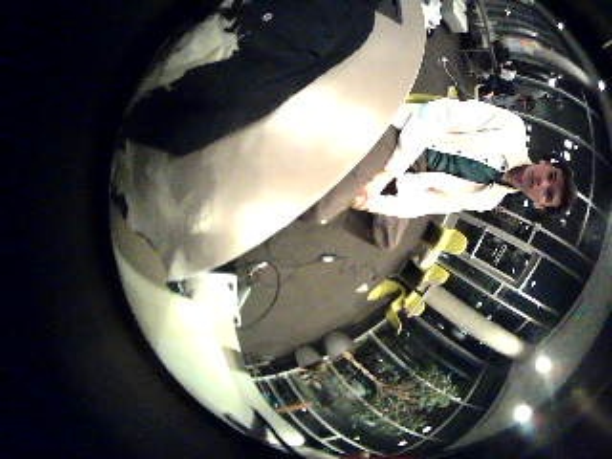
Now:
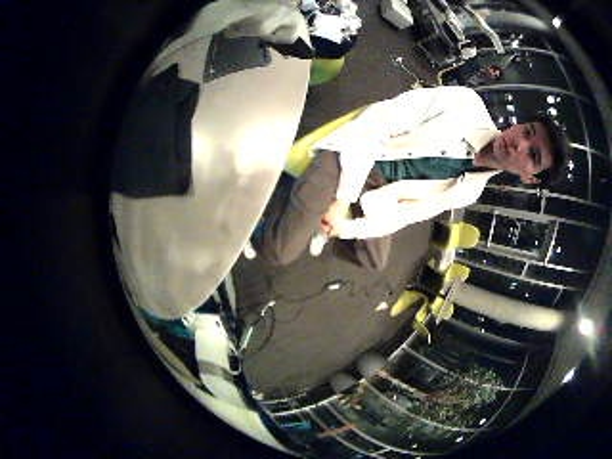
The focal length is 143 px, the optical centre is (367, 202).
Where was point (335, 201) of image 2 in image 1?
[382, 172]
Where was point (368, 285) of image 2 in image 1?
[357, 265]
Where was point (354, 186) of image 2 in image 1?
[405, 163]
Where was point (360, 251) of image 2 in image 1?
[377, 227]
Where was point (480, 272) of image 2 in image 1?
[457, 280]
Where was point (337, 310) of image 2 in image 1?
[323, 283]
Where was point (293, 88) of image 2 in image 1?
[414, 58]
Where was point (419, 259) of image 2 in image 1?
[407, 252]
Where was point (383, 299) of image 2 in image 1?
[366, 281]
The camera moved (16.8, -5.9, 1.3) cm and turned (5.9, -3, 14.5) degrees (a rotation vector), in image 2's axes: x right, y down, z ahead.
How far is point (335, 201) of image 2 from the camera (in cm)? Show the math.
Match in image 1: (382, 172)
Lens distortion: small
With the camera's turn undone = (382, 172) rotated by (-5.9, 3, -14.5) degrees = (383, 183)
Parallax in x = 383 - 335 = 48 px
Pixels from centre = 383 - 367 = 16 px
Depth = (focal length * move right - pixels from centre * move ahead) / parallax = (143 * 16.8 - 16 * 1.3) / 48 = (2402.4 - 20.8) / 48 = 2381.6 / 48 = 49.6 cm
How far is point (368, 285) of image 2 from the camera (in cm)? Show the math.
Match in image 1: (357, 265)
Lens distortion: too large to triangulate
Estimated depth ~ 153.0 cm
